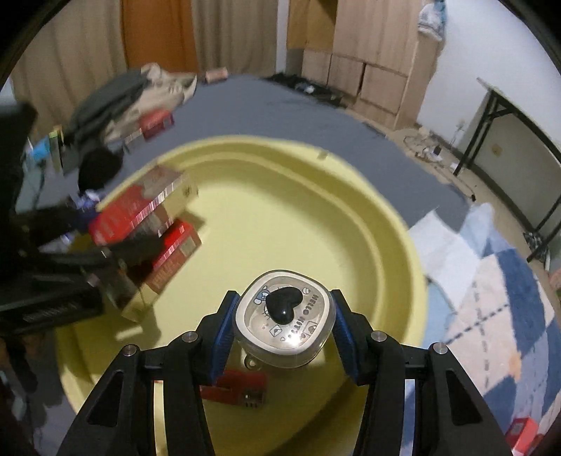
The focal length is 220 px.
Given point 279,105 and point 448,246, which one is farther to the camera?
point 279,105

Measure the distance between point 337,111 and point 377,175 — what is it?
0.675 ft

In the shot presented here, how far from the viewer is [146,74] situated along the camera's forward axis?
13.58 inches

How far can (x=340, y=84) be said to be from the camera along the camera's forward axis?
154.0 cm

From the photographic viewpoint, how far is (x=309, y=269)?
0.182 m

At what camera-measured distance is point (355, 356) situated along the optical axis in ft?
0.231

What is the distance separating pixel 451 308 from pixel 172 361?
9.25 inches

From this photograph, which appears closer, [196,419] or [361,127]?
[196,419]

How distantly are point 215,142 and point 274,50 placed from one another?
81.33 inches

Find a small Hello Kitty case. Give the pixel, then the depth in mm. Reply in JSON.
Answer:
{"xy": [284, 323], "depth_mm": 88}

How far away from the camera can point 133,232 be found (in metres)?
0.119

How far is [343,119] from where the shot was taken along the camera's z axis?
370mm

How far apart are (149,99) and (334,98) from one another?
1.583 meters

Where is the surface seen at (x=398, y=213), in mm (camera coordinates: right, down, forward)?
(136, -32, 237)

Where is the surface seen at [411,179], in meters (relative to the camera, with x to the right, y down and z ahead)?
(0.188, -0.088, 0.277)

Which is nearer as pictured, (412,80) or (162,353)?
(162,353)

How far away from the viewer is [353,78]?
1.410 m

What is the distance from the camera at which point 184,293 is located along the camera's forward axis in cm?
16.5
